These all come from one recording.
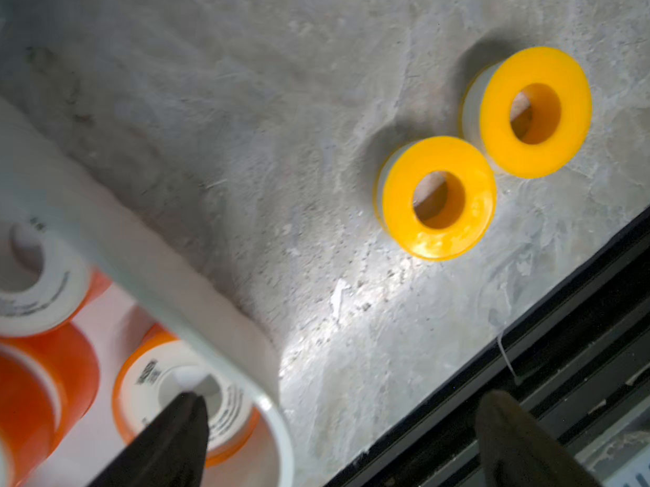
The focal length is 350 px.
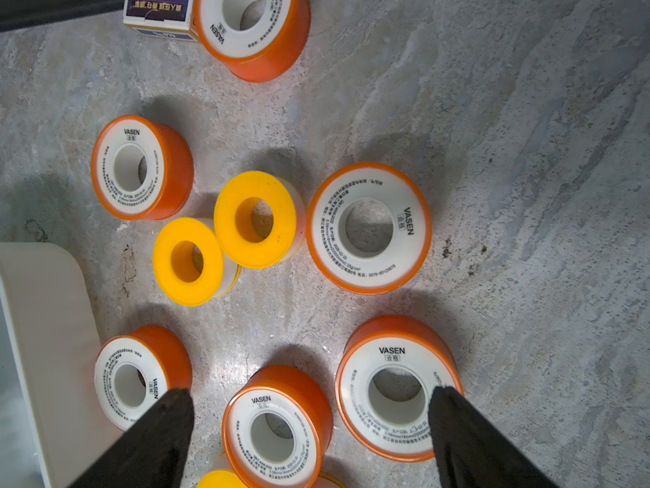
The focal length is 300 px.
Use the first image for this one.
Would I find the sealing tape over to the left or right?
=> Left
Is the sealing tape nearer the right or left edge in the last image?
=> Left
